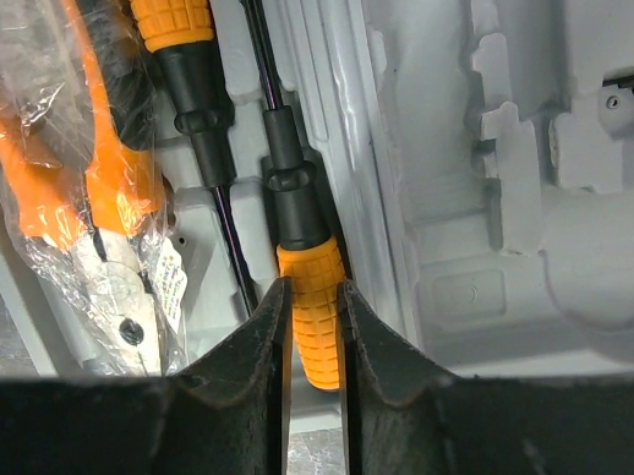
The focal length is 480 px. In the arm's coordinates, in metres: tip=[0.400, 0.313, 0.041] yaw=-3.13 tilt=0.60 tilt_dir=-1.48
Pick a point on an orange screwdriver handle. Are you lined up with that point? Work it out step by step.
Orange screwdriver handle: pixel (316, 271)
Where the gripper would land if lowered vertically: (314, 287)
Gap right in the image ~ 0.001 m
Gap up in the image ~ 0.005 m
Image right, in the arm's axes = (cos(yaw), sin(yaw)) = (cos(-3.13), sin(-3.13)) = (-1.000, -0.012)
Image up, in the arm's axes = (-sin(yaw), cos(yaw)) = (0.012, -1.000)
Move = gap right * image right + gap up * image up = 0.001 * (-1.000, -0.012) + 0.005 * (0.012, -1.000) = (-0.001, -0.005) m
New position = tip + move = (0.400, 0.313) + (-0.001, -0.005) = (0.399, 0.308) m
Distance to move = sqrt((-0.001)**2 + (-0.005)**2) = 0.005 m
Lined up (within 0.02 m)? 0.005 < 0.02, so yes
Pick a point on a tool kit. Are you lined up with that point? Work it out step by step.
Tool kit: pixel (460, 126)
Where the gripper would land if lowered vertically: (314, 287)
Gap right in the image ~ 0.046 m
Gap up in the image ~ 0.048 m
Image right, in the arm's axes = (cos(yaw), sin(yaw)) = (cos(-3.13), sin(-3.13)) = (-1.000, -0.012)
Image up, in the arm's axes = (-sin(yaw), cos(yaw)) = (0.012, -1.000)
Move = gap right * image right + gap up * image up = 0.046 * (-1.000, -0.012) + 0.048 * (0.012, -1.000) = (-0.045, -0.049) m
New position = tip + move = (0.400, 0.313) + (-0.045, -0.049) = (0.355, 0.264) m
Distance to move = sqrt((-0.045)**2 + (-0.049)**2) = 0.067 m
Lined up (within 0.02 m)? 0.067 >= 0.02, so no
